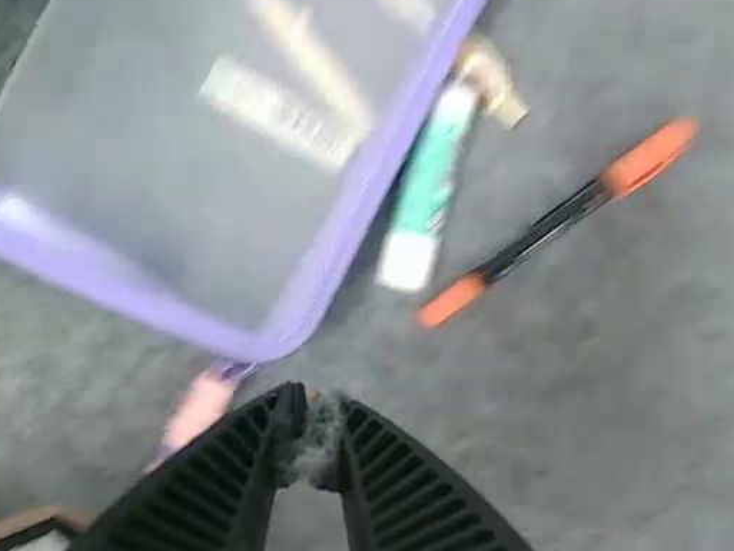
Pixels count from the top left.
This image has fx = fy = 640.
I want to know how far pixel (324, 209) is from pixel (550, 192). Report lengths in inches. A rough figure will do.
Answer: ~4 inches
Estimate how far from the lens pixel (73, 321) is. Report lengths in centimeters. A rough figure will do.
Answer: It's roughly 25 centimeters from the lens.
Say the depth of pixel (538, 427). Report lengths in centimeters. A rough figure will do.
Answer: Estimated at 28 centimeters.
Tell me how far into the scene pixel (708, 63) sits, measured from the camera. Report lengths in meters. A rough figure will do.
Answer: Pixel (708, 63) sits about 0.29 meters away.
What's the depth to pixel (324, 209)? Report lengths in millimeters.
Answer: Close to 259 millimeters.
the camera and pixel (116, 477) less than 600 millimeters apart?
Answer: yes
